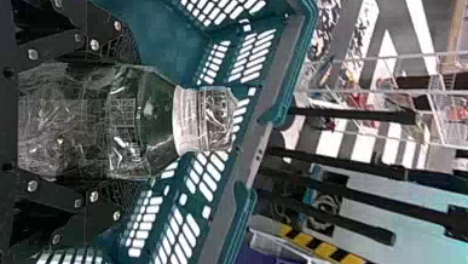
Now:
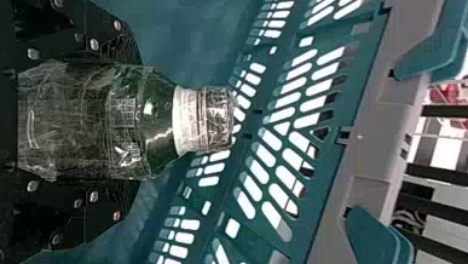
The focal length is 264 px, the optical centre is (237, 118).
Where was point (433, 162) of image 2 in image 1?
[353, 156]
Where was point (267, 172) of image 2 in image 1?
[202, 167]
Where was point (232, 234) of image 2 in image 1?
[183, 202]
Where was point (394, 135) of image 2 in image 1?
[255, 150]
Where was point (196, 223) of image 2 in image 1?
[160, 199]
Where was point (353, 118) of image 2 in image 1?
[242, 140]
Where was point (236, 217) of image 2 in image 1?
[185, 192]
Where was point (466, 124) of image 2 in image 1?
[372, 124]
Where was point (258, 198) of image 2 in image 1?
[197, 182]
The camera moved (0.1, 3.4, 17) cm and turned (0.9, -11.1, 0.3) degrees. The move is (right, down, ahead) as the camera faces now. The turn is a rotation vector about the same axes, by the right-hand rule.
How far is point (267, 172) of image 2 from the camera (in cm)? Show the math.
In image 1: (202, 167)
Lens distortion: small
Without the rotation = (202, 167) rotated by (-0.9, 11.1, -0.3) degrees = (254, 171)
Parallax in x = 254 − 267 = -13 px
Pixels from centre = 254 − 237 = 17 px
Depth = (focal length × move right − pixels from centre × move ahead) / parallax = (264 × 0.1 − 17 × 17) / (-13) = (26.4 − 289) / (-13) = -262.6 / (-13) = 20.2 cm
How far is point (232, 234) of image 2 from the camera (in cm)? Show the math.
In image 1: (183, 202)
Lens distortion: small
Without the rotation = (183, 202) rotated by (-0.9, 11.1, -0.3) degrees = (235, 205)
Parallax in y = 205 − 234 = -29 px
Pixels from centre = 205 − 118 = 87 px
Depth = (focal length × move down − pixels from centre × move ahead) / parallax = (264 × 3.4 − 87 × 17) / (-29) = (897.6 − 1479) / (-29) = -581.4 / (-29) = 20.0 cm
